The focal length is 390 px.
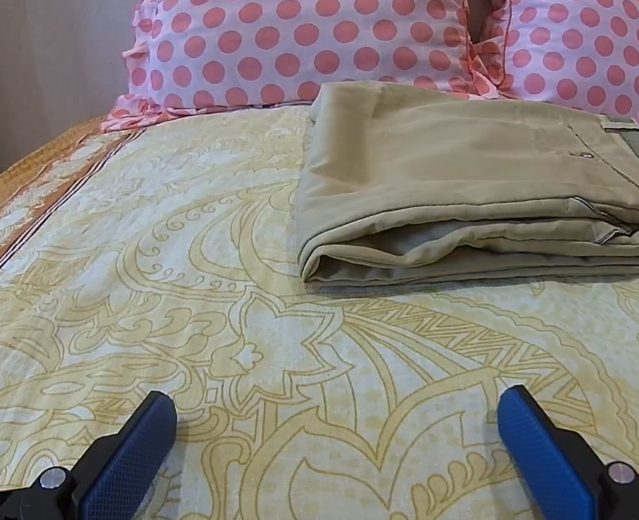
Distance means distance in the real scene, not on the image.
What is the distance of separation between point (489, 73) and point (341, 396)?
0.49m

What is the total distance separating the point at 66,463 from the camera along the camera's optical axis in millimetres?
96

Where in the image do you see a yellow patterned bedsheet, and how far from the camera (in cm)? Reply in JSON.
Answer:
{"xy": [277, 378], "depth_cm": 12.7}

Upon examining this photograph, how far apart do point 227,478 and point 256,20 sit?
444 millimetres

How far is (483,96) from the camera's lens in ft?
1.27

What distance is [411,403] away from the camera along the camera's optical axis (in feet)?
0.38

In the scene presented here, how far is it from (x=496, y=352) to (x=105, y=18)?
687 millimetres

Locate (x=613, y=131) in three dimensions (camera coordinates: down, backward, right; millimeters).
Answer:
(-132, -282, 283)

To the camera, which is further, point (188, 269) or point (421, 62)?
point (421, 62)

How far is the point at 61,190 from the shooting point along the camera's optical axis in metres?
0.29

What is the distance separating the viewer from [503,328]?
0.14 m

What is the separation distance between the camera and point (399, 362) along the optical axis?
0.13 m

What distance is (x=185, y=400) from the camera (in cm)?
12.1

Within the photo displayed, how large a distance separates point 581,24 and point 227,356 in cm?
52.4

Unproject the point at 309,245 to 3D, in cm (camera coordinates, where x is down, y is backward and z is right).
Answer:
(-0.6, -15.9, -0.4)

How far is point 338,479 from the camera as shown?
95 millimetres

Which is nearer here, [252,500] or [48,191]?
[252,500]

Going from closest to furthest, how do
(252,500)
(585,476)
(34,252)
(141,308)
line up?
1. (585,476)
2. (252,500)
3. (141,308)
4. (34,252)
